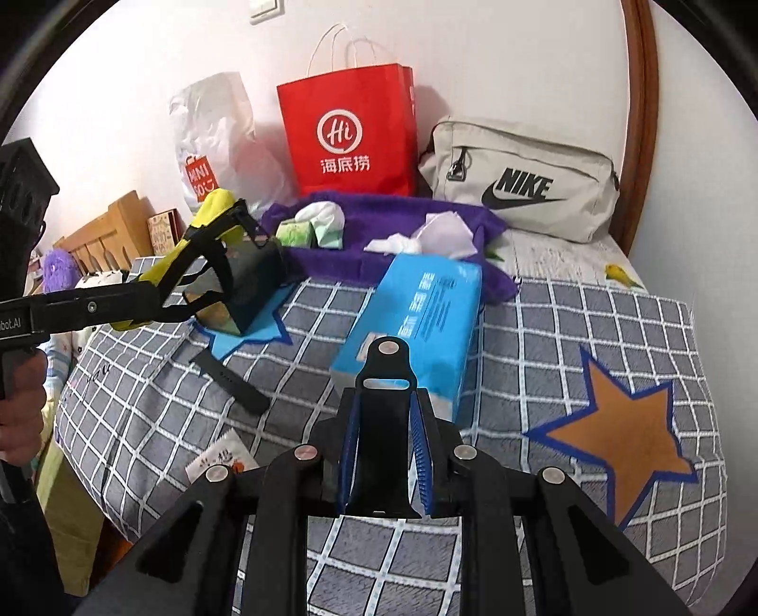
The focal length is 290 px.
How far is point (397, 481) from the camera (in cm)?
10.4
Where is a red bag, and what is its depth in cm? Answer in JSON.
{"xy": [351, 121], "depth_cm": 40.9}
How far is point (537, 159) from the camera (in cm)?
37.0
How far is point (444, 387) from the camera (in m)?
0.178
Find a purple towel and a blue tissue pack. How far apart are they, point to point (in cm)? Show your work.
Purple towel: pixel (372, 217), depth ~ 48.0 cm
Blue tissue pack: pixel (425, 302), depth ~ 23.0 cm
Gap in the image plane ~ 17.3 cm
Depth gap = 48.0 - 23.0 = 25.0 cm
Distance = sqrt(gap in the image plane**2 + depth gap**2) = sqrt(17.3**2 + 25.0**2) = 30.4 cm
